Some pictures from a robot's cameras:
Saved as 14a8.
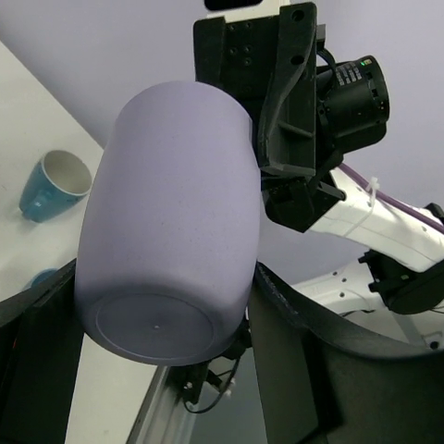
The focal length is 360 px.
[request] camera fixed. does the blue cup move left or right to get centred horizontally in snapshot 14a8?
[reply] right
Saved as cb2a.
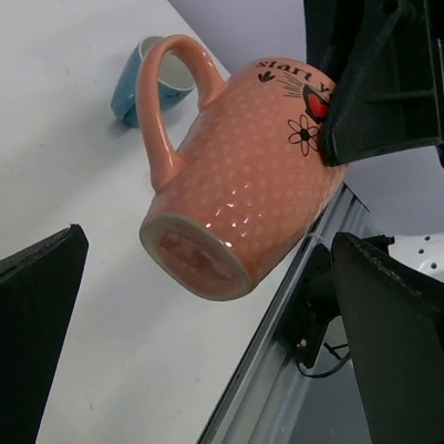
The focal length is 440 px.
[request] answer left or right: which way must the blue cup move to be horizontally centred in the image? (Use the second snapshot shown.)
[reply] right
